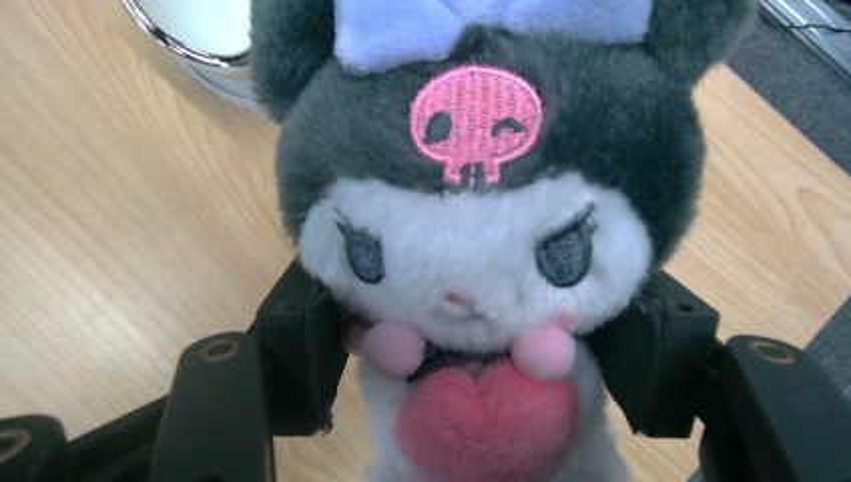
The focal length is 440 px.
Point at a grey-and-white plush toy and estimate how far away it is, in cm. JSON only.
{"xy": [472, 250], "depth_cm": 6.7}
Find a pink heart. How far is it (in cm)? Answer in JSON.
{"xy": [486, 422], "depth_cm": 7.0}
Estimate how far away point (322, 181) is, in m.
0.070
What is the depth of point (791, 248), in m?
0.283
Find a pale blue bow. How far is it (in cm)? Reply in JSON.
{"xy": [416, 27], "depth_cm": 6.0}
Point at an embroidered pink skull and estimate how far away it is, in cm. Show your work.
Pixel: (476, 121)
Edges: (435, 160), (517, 74)
Size in the image = √((517 − 435)² + (160 − 74)²) = 119 px
Actual size ≈ 1.6 cm
Depth = focal length × actual size ÷ size in the image = 440 × 1.6 ÷ 119 = 5.9 cm
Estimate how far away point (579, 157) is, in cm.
6.2
